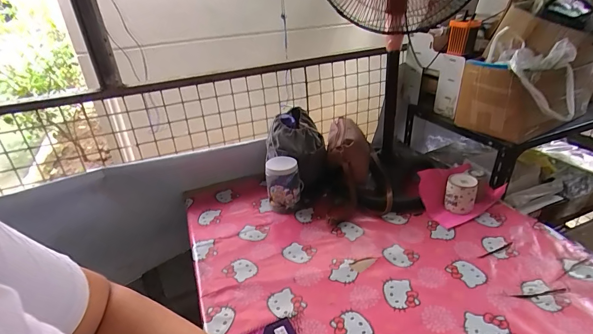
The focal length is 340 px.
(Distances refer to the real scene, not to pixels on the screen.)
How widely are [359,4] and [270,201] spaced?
61.6 cm

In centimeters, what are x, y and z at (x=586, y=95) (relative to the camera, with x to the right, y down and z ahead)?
(92.0, -22.5, 107.3)

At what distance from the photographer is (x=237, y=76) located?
1.113 m

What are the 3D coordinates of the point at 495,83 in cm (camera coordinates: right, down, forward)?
(57.8, -24.2, 98.4)

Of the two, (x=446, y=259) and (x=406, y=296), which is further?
(x=446, y=259)

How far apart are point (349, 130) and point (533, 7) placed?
0.653 metres

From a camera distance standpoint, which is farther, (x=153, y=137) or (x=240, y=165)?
(x=240, y=165)

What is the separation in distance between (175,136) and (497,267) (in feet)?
3.222

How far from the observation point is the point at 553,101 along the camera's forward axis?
99.1 centimetres

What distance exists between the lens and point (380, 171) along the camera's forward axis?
109.0 cm

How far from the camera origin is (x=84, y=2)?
82.0cm

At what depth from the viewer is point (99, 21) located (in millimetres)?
882

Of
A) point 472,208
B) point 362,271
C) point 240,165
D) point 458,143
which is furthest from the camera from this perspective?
point 458,143

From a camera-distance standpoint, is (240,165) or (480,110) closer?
(480,110)

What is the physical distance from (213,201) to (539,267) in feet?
3.020

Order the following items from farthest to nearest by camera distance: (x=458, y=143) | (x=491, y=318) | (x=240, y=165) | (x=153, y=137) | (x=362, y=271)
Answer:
(x=458, y=143), (x=240, y=165), (x=153, y=137), (x=362, y=271), (x=491, y=318)

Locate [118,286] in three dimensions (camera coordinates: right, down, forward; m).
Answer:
(-0.188, 0.126, 0.357)

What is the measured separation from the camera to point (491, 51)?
1.005 meters

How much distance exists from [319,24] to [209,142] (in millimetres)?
1577

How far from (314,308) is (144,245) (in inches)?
25.99

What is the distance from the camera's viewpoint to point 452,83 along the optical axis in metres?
1.133

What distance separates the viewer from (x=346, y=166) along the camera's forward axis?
3.426ft

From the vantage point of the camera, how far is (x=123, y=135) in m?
1.065
